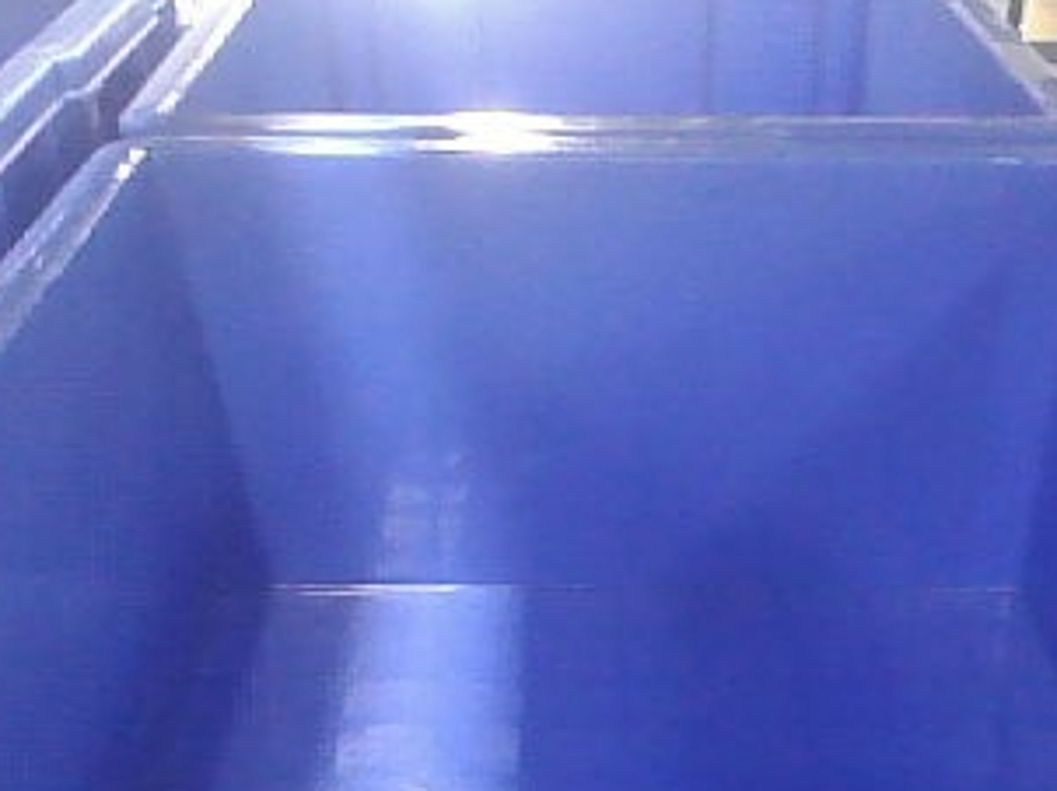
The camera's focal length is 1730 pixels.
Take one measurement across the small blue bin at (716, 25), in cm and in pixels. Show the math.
Real span ≈ 32.7 cm
Opposite edges: (213, 18), (1007, 30)
Span in the image = √((1007 − 213)² + (30 − 18)²) = 794 px
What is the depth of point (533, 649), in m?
0.598
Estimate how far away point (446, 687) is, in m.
0.578
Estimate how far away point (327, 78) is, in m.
0.904
